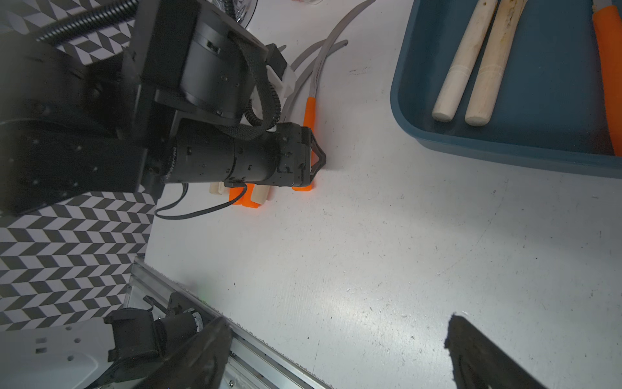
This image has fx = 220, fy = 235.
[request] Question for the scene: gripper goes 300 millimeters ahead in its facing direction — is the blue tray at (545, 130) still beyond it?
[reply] no
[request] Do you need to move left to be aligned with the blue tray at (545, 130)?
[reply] no
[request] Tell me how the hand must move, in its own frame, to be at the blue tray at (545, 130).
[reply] right by 215 millimeters; up by 49 millimeters; forward by 158 millimeters
